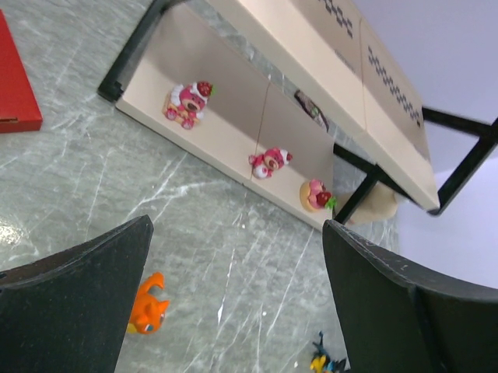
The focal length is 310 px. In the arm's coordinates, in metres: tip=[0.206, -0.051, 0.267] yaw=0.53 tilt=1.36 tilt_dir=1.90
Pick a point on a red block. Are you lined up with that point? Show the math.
Red block: at (19, 110)
Where the gripper would land if lowered vertically: (77, 271)
Gap right in the picture ≈ -0.095 m
Gap up in the picture ≈ 0.147 m
Picture right, in the arm's axes = (cos(yaw), sin(yaw)) = (cos(0.53), sin(0.53)) = (0.863, 0.506)
Picture up, in the arm's axes = (-sin(yaw), cos(yaw)) = (-0.506, 0.863)
Move = gap right × picture right + gap up × picture up = -0.095 × (0.863, 0.506) + 0.147 × (-0.506, 0.863) = (-0.156, 0.079) m
Goal = tip + move = (0.206, -0.051) + (-0.156, 0.079) = (0.050, 0.028) m
Length of the move = √((-0.156)² + 0.079²) = 0.175 m
Lined up (within 0.02 m)? 0.175 ≥ 0.02, so no
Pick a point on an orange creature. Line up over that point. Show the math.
Orange creature: at (149, 311)
Where the gripper would land if lowered vertically: (77, 271)
Gap right in the picture ≈ 0.060 m
Gap up in the picture ≈ -0.038 m
Picture right, in the arm's axes = (cos(yaw), sin(yaw)) = (cos(0.53), sin(0.53)) = (0.863, 0.506)
Picture up, in the arm's axes = (-sin(yaw), cos(yaw)) = (-0.506, 0.863)
Move = gap right × picture right + gap up × picture up = 0.060 × (0.863, 0.506) + (-0.038) × (-0.506, 0.863) = (0.071, -0.002) m
Goal = tip + move = (0.206, -0.051) + (0.071, -0.002) = (0.277, -0.053) m
Length of the move = √(0.071² + (-0.002)²) = 0.071 m
Lined up already (within 0.02 m)? 0.071 ≥ 0.02, so no
